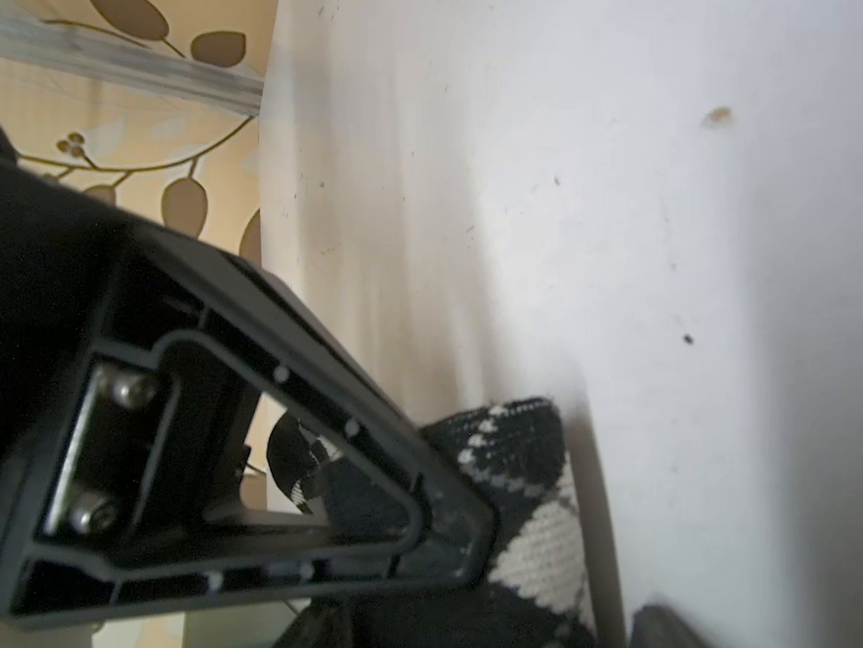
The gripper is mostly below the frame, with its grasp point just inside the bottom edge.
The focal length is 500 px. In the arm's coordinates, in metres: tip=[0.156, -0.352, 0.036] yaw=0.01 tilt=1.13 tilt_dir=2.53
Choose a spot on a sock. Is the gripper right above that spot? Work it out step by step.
Sock: pixel (538, 547)
Going straight down, the gripper lands at: (483, 641)
Gap right in the image ≈ 0.009 m
Gap up in the image ≈ 0.018 m
Image right, in the arm's axes = (cos(yaw), sin(yaw)) = (cos(0.01), sin(0.01)) = (1.000, 0.010)
Image up, in the arm's axes = (-sin(yaw), cos(yaw)) = (-0.010, 1.000)
Move = gap right × image right + gap up × image up = 0.009 × (1.000, 0.010) + 0.018 × (-0.010, 1.000) = (0.009, 0.018) m
Target = tip + move = (0.156, -0.352) + (0.009, 0.018) = (0.165, -0.334) m
Distance to move = √(0.009² + 0.018²) = 0.02012 m
Lined up (within 0.02 m)? 0.02012 ≥ 0.02, so no
